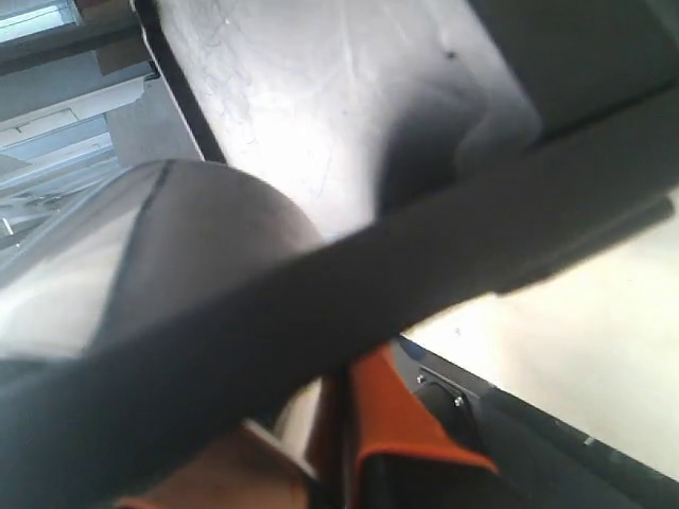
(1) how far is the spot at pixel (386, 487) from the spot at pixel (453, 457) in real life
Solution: Close to 1.3 cm.
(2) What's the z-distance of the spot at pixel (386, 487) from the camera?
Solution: It's roughly 6.3 cm from the lens.
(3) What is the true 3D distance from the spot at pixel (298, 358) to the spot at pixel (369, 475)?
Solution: My estimate is 2.0 cm.
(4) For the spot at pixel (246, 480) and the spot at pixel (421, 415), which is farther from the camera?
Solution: That's the spot at pixel (421, 415).
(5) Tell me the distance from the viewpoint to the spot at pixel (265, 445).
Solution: It's roughly 7.3 cm from the lens.
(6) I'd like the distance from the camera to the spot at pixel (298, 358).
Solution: Its depth is about 7.9 cm.
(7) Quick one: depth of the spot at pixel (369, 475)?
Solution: About 6.6 cm from the camera.
